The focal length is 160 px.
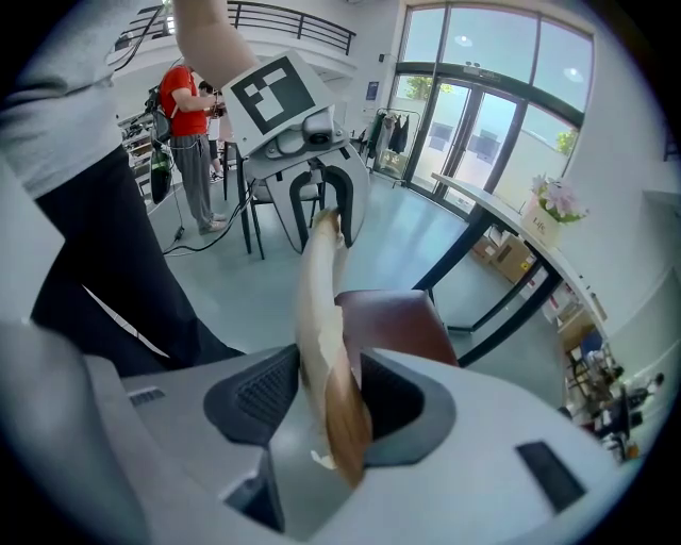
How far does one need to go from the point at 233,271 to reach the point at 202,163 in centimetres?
87.4

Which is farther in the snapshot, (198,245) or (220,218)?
(220,218)

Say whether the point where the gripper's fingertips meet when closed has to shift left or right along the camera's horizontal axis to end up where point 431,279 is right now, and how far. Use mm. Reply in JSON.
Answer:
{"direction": "right", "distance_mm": 460}

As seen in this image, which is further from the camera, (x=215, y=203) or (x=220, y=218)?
(x=215, y=203)

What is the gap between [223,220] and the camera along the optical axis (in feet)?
4.304

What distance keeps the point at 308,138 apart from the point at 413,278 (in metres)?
1.349

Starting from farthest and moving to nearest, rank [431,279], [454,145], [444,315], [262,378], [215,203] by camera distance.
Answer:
[454,145] > [215,203] > [444,315] > [431,279] > [262,378]

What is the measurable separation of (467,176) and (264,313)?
3691mm

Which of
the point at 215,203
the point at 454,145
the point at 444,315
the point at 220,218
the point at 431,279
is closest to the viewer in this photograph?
the point at 431,279

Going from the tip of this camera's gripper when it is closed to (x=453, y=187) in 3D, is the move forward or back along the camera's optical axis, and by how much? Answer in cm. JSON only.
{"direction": "forward", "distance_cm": 24.5}

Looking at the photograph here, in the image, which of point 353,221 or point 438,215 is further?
point 438,215

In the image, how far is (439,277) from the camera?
0.626 metres

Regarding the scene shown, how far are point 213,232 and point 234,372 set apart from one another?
156.3cm

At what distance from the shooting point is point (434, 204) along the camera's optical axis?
2.773m

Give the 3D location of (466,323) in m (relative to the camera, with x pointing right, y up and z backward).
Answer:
(1.058, -0.406, -1.006)

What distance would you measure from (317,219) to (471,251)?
247.5cm

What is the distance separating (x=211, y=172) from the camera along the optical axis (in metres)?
2.093

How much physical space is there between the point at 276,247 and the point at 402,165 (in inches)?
136.15

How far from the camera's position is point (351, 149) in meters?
0.140

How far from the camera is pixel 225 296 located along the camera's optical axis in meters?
0.845

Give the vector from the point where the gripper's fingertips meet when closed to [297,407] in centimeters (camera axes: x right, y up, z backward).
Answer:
(-13.9, -52.7, -44.9)

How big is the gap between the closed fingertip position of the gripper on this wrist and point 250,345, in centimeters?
77.3

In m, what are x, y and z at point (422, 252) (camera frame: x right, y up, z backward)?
(0.953, 0.194, -1.534)

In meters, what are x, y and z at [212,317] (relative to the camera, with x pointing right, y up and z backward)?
(-0.657, -0.256, -0.746)

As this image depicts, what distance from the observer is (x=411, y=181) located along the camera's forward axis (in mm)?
3072

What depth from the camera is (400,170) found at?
3108mm

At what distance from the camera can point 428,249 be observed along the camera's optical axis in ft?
5.253
